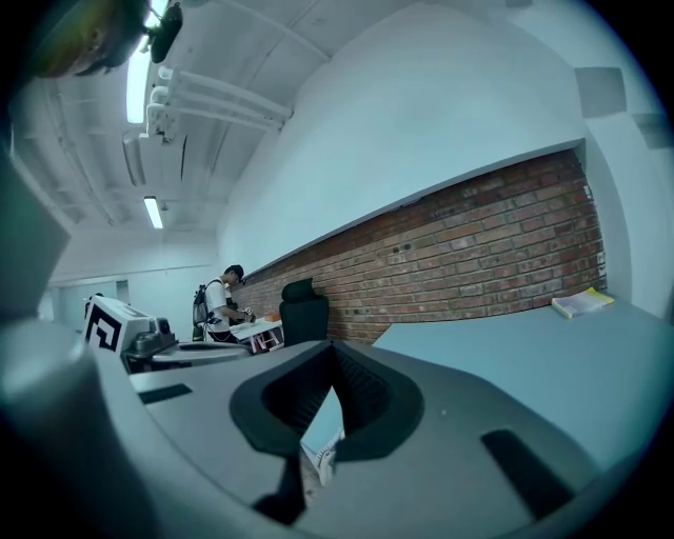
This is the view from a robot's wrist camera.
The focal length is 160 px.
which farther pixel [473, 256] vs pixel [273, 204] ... pixel [273, 204]
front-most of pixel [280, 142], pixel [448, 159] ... pixel [448, 159]
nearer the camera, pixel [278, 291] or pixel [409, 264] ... pixel [409, 264]
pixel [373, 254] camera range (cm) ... 99
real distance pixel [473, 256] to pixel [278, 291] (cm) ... 186
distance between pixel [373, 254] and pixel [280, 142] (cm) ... 152
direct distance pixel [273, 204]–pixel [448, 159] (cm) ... 150
